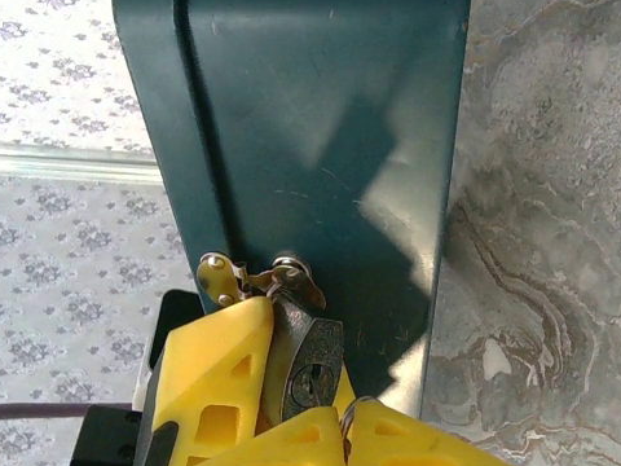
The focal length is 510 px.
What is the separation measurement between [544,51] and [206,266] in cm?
15.6

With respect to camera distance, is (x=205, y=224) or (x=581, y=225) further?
(x=581, y=225)

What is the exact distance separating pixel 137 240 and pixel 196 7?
751 millimetres

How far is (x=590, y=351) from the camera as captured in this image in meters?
0.165

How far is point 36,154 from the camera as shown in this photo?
803 millimetres

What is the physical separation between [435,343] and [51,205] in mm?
709

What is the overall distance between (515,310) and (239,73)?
160mm

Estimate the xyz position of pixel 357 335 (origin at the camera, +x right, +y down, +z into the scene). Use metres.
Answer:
(0.013, 0.029, 0.141)

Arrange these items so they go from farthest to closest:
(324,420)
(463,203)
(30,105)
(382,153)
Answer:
(30,105) > (463,203) > (382,153) > (324,420)

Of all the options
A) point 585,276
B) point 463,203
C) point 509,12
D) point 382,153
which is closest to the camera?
point 382,153

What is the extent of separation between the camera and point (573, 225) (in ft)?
0.573

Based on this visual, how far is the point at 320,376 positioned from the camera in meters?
0.117

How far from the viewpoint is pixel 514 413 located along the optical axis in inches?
8.05

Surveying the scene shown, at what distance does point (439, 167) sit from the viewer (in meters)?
0.103

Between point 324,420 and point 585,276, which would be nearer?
point 324,420

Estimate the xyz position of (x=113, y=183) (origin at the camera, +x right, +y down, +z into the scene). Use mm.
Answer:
(-317, -80, 835)

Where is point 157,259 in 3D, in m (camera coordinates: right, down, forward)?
(-0.236, 0.041, 0.796)

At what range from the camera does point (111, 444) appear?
0.551 feet

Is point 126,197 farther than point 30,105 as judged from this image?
Yes

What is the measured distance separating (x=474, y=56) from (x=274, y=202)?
0.176 meters

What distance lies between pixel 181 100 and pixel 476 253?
6.88 inches

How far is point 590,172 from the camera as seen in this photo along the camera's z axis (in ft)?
0.551

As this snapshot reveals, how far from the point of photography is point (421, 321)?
0.132 m
